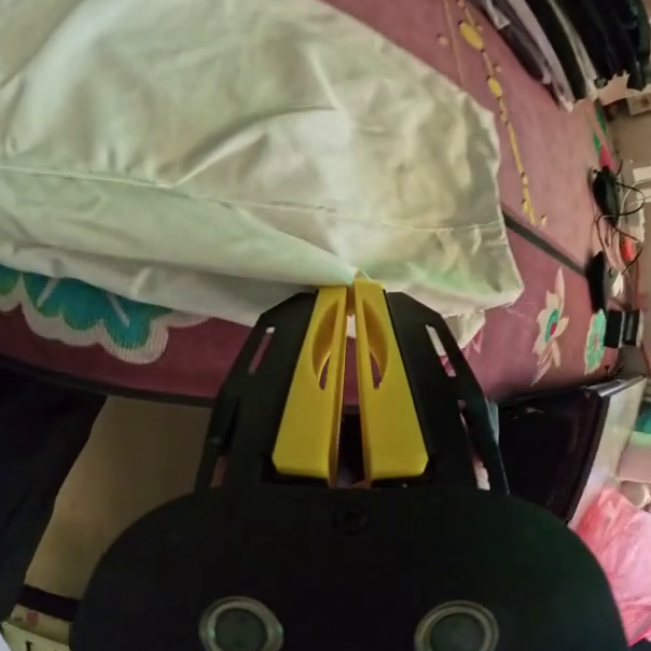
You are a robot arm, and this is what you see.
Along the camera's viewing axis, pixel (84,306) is 19.9 cm out.
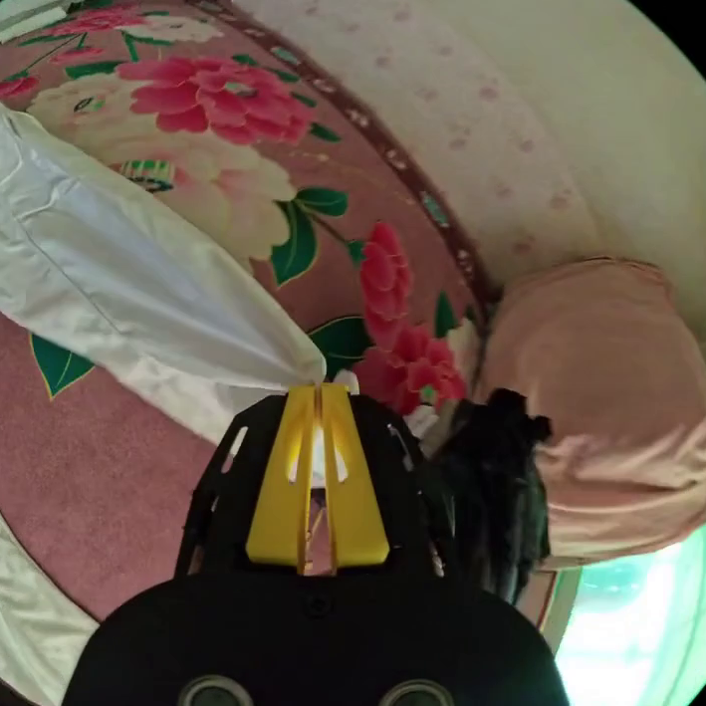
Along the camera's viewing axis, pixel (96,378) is 31.9 cm out.
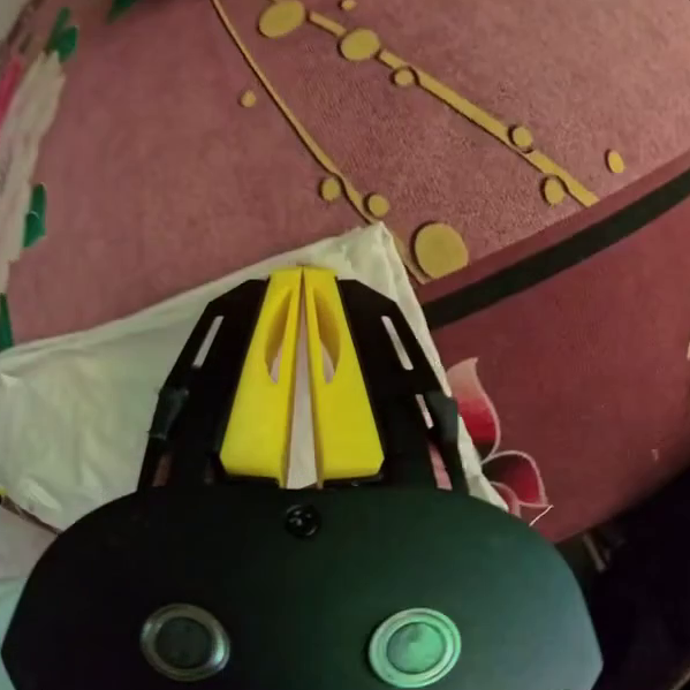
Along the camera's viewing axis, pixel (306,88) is 24.4 cm out.
